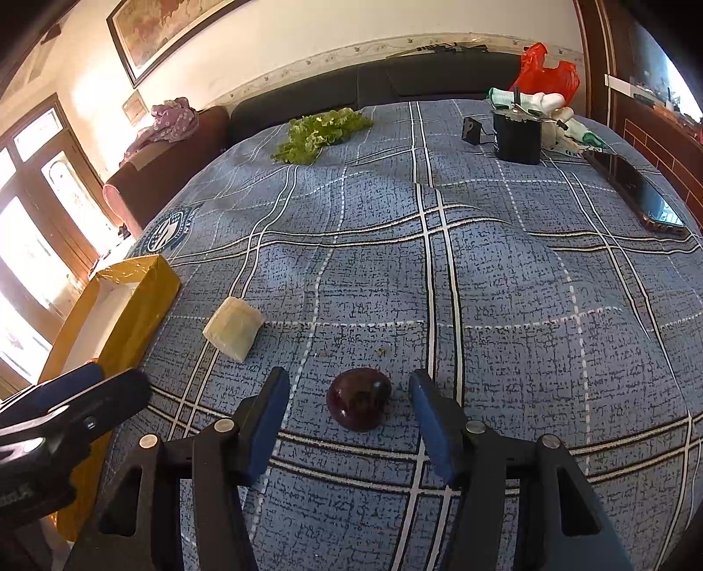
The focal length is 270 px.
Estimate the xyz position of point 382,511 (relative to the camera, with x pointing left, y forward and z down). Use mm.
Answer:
(-15, 90, 90)

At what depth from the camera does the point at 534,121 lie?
6.86 inches

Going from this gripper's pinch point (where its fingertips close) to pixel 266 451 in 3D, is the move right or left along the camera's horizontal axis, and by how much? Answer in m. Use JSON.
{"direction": "left", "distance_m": 0.028}

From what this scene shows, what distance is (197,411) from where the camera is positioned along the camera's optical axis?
0.477ft

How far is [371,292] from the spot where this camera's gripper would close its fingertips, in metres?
0.056

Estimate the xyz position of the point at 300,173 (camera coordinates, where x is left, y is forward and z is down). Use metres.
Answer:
(0.055, 0.282, -0.149)

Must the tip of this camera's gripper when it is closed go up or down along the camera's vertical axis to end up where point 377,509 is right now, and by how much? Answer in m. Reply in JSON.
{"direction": "down", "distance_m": 0.053}

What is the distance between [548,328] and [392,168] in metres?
0.216

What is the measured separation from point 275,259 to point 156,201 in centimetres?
135.8

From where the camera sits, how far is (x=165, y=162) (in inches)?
40.79

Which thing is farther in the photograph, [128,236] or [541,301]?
[128,236]

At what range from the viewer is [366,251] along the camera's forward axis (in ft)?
0.625

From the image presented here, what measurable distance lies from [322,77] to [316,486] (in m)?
1.603

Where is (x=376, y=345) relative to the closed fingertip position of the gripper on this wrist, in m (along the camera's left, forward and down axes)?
(-0.014, 0.014, -0.014)

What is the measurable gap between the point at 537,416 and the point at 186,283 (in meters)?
0.297

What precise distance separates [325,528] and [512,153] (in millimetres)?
338

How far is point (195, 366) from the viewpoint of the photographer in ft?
0.554

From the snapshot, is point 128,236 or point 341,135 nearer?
point 341,135

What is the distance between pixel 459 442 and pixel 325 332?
0.105 m

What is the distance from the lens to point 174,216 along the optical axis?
36.9 cm

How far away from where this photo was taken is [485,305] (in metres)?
0.138

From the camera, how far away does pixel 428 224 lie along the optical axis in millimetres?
176

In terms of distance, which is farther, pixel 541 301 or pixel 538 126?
pixel 538 126

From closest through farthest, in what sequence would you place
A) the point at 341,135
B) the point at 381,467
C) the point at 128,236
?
the point at 381,467 → the point at 341,135 → the point at 128,236

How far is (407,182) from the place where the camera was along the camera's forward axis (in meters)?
0.198

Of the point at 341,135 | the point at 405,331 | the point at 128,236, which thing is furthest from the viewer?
the point at 128,236

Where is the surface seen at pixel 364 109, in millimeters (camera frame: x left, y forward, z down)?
(-35, 442, -392)
